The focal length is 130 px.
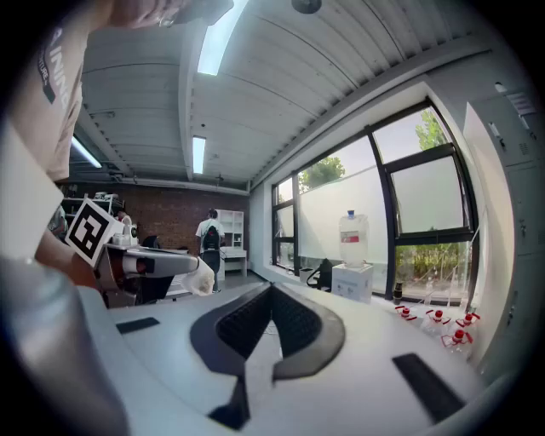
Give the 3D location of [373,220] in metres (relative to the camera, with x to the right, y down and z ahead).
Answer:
(1.263, 0.007, 1.402)

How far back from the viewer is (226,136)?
2.006 m

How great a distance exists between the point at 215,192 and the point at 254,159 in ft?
5.783

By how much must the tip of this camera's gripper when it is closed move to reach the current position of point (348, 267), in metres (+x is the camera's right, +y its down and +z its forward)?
(0.688, 0.381, 0.936)

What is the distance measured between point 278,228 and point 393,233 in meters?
2.527

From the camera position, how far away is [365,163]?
1479mm

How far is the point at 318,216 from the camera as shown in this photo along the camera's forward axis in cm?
221.4

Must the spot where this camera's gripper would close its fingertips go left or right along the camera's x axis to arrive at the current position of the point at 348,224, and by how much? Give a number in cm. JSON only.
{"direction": "right", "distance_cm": 68.1}

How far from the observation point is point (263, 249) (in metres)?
3.222

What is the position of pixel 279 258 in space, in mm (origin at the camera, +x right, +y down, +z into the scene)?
(141, 980, 3224)

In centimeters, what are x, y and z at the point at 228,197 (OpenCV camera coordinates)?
(-146.4, -74.7, 395.7)

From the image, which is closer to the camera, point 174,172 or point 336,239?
point 336,239

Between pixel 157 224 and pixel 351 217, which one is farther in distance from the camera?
pixel 157 224

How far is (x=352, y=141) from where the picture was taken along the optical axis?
5.276 feet

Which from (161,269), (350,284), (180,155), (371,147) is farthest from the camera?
(180,155)

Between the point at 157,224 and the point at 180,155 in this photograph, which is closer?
the point at 180,155

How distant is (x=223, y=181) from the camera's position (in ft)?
12.704

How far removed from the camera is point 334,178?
1957mm

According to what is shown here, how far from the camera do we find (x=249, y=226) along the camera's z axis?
13.432 ft

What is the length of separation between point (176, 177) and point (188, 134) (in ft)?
6.787

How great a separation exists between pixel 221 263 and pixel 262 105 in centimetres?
338.9

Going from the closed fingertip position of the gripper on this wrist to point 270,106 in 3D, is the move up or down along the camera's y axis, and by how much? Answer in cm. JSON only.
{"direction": "up", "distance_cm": 165.9}

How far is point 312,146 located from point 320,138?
0.188 m

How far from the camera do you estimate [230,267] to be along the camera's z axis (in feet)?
11.649

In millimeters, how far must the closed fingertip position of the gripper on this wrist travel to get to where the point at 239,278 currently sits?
3584

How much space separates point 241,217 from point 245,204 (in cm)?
53.5

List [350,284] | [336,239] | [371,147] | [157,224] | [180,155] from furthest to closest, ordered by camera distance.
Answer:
1. [157,224]
2. [180,155]
3. [336,239]
4. [371,147]
5. [350,284]
